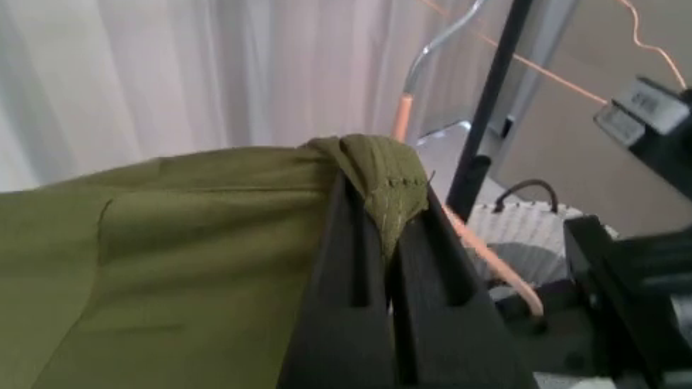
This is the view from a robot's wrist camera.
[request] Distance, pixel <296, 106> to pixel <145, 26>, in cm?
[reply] 52.4 centimetres
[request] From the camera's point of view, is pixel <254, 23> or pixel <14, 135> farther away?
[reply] pixel <254, 23>
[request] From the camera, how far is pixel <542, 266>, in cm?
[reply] 119.4 centimetres
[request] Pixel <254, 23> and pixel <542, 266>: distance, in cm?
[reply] 94.7 centimetres
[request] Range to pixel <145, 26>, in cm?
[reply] 100.1 centimetres
